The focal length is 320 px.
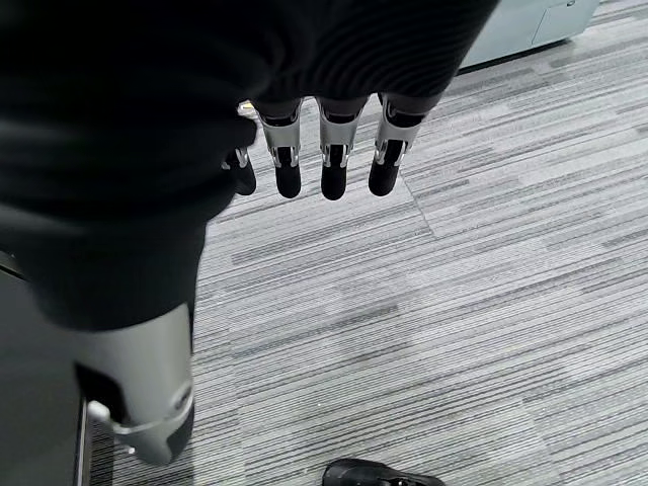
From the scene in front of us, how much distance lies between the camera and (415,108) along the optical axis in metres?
0.103

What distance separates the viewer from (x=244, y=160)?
0.478ft

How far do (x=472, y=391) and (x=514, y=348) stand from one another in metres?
0.104

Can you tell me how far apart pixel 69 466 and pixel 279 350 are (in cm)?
34.5

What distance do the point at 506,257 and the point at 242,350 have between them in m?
0.538

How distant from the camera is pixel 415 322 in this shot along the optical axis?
591mm

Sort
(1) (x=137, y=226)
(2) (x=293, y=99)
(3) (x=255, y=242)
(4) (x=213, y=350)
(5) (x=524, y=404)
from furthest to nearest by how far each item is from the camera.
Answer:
(3) (x=255, y=242) > (4) (x=213, y=350) > (5) (x=524, y=404) > (2) (x=293, y=99) > (1) (x=137, y=226)

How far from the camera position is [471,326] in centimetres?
56.8

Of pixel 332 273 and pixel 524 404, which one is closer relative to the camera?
pixel 524 404

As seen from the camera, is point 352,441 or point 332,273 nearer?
point 352,441

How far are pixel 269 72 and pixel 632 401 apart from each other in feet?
2.306

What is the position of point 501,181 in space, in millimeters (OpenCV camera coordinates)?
(418, -162, 689)

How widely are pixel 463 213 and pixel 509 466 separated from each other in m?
0.450

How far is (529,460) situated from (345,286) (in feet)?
1.277

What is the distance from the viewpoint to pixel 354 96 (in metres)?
0.092

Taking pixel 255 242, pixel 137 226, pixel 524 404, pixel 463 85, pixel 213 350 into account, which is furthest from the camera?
pixel 463 85

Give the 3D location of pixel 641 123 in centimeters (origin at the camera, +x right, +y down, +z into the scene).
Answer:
(75.0, -30.0, 70.2)

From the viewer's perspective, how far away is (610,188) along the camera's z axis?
25.29 inches

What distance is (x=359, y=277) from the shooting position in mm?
646

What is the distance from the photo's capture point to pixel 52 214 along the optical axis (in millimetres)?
47

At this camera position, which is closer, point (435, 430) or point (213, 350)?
point (435, 430)

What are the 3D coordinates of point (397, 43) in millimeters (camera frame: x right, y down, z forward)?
(19, -46, 69)

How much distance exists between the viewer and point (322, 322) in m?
0.616
